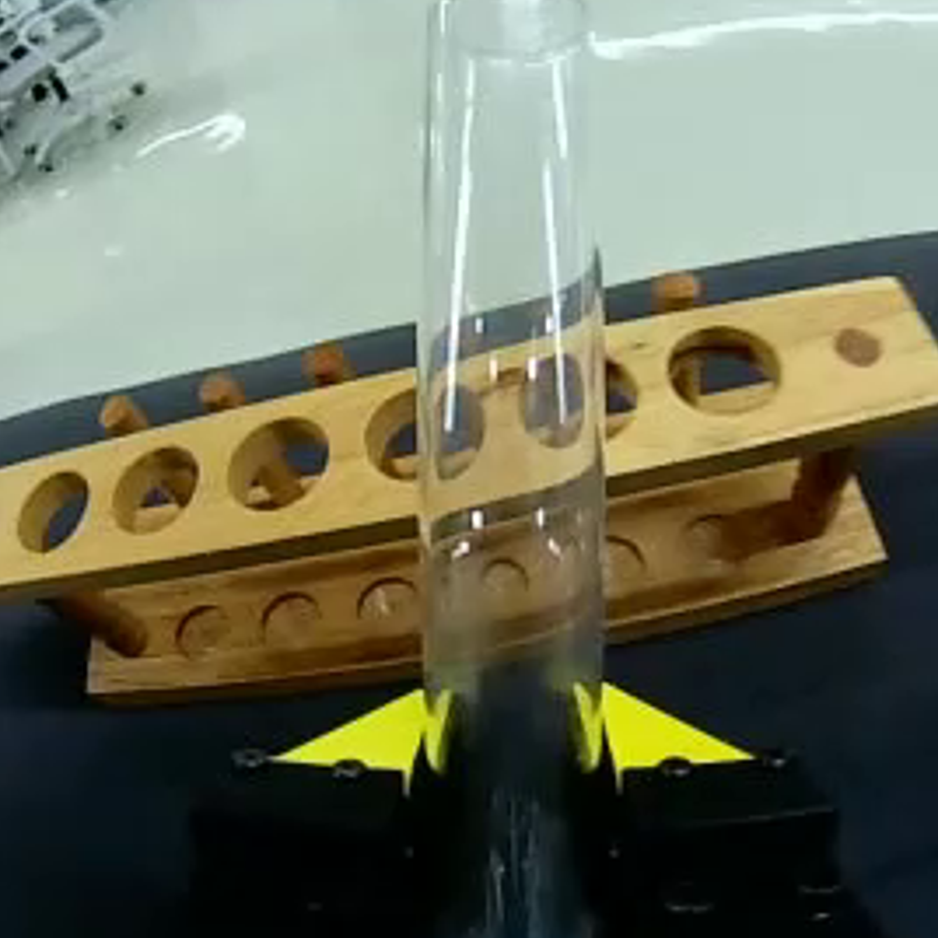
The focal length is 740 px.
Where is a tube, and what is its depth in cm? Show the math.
Position in the image: (516, 295)
Edges: (425, 607), (600, 607)
Size in pixels = 600 − 425 = 175 px
Real size ≈ 2.3 cm
Depth = focal length × real size / size in pixels = 740 × 2.3 / 175 = 9.7 cm
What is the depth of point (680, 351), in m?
0.145
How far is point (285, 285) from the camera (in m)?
1.552
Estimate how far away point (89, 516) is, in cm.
13.8
